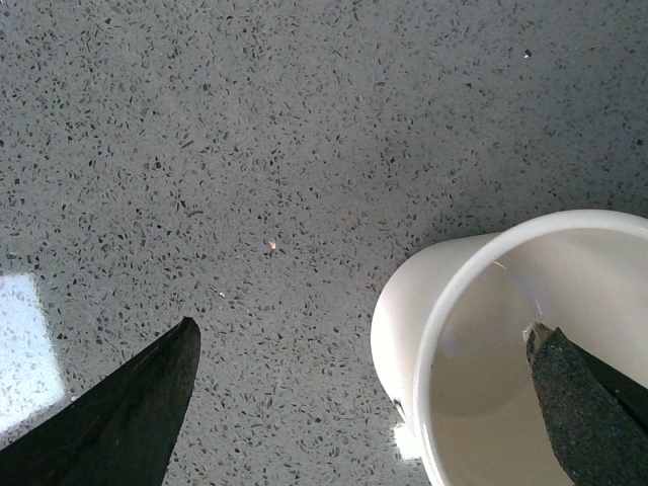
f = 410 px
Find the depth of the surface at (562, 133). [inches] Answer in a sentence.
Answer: From where the picture was taken, the surface at (562, 133) is about 7.5 inches away.
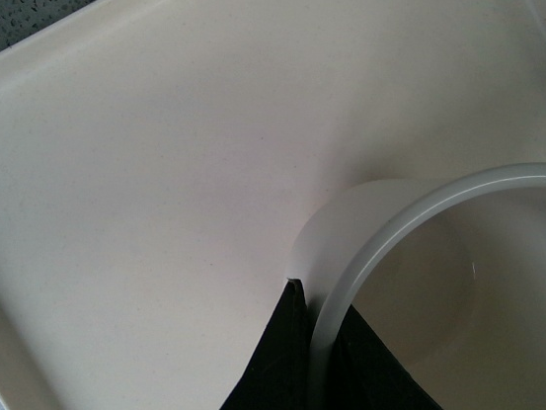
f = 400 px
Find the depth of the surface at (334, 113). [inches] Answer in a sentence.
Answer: From where the picture was taken, the surface at (334, 113) is about 7.3 inches away.
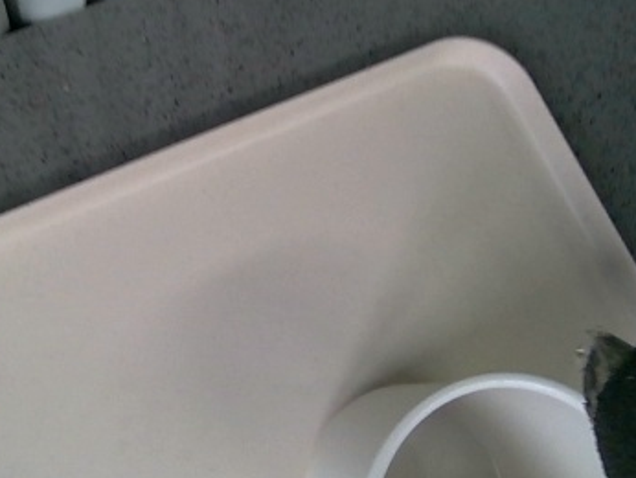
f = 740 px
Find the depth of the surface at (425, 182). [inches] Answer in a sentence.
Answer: From where the picture was taken, the surface at (425, 182) is about 13.7 inches away.
